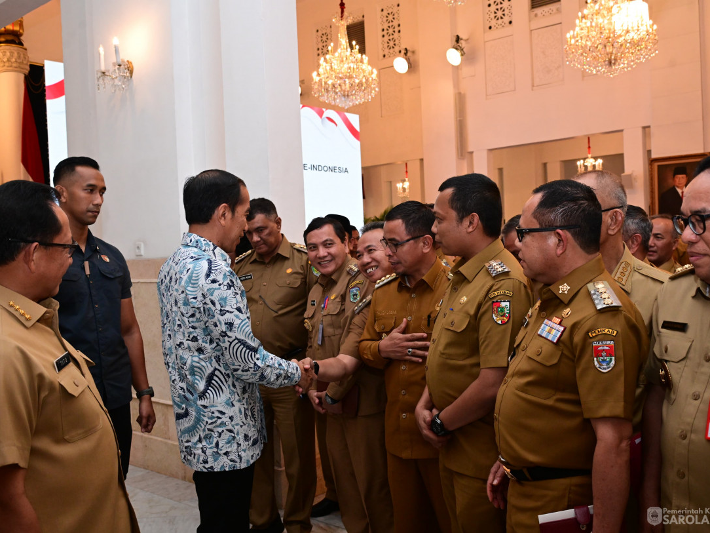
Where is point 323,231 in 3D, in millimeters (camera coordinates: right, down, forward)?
(-167, -182, 3054)

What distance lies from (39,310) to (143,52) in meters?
3.14

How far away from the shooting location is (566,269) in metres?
1.74

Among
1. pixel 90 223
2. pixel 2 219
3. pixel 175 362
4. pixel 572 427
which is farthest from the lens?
pixel 90 223

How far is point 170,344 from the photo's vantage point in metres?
2.25

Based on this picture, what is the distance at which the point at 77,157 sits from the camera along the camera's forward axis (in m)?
2.67

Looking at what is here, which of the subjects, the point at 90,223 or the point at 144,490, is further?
the point at 144,490

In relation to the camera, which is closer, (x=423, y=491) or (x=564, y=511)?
(x=564, y=511)

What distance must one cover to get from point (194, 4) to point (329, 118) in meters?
1.92

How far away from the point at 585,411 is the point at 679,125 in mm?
8282

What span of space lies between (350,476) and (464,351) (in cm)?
117

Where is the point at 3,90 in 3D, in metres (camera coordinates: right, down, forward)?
(-5.56, -2.79, 9.19)

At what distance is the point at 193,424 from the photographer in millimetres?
2168

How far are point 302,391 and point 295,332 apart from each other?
0.86 m

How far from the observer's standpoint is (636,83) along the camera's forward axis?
29.2 feet

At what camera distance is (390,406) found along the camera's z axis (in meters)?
2.51

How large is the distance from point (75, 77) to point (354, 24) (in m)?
9.12

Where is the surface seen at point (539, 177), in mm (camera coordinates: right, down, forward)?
(4543, -2194, 14393)

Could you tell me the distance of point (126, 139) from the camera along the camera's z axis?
4.19 m

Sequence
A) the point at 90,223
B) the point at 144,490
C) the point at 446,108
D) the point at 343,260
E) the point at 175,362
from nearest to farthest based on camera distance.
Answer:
the point at 175,362 < the point at 90,223 < the point at 343,260 < the point at 144,490 < the point at 446,108

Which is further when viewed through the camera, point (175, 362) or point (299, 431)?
point (299, 431)

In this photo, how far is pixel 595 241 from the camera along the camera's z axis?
5.73 feet

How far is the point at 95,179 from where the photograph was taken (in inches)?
105
